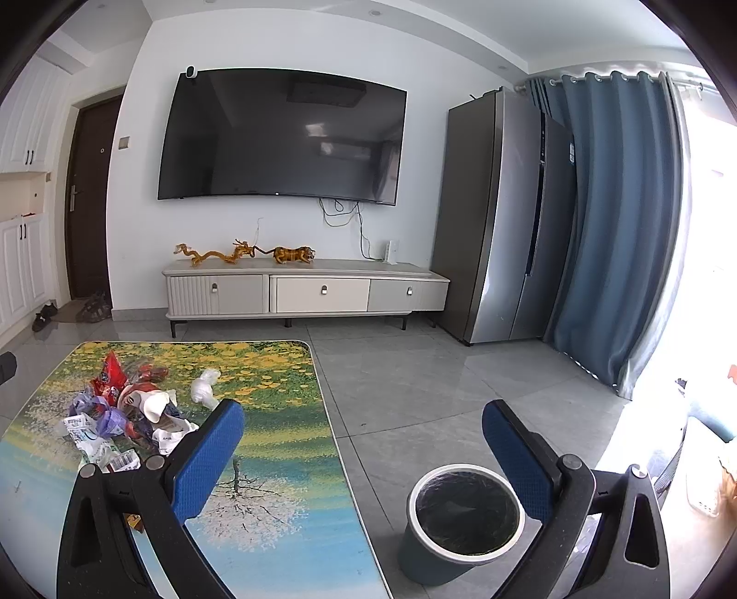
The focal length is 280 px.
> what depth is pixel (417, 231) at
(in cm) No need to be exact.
200cm.
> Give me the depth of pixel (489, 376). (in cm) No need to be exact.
143cm.
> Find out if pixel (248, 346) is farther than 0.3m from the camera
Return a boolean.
True
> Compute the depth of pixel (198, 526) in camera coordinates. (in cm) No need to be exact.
19cm.
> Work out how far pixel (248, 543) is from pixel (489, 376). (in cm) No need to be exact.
148cm.
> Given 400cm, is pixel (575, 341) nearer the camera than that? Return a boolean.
True
